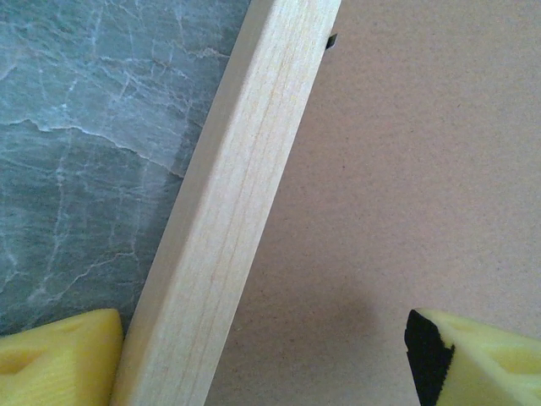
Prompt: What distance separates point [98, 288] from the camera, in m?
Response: I'd estimate 0.091 m.

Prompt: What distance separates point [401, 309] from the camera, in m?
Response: I'd estimate 0.139 m.

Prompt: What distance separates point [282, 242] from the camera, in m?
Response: I'd estimate 0.109 m.

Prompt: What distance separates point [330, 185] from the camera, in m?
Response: I'd estimate 0.119 m.

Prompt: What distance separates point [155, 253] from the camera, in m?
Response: I'd estimate 0.095 m.

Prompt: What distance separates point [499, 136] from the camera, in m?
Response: I'd estimate 0.170 m.

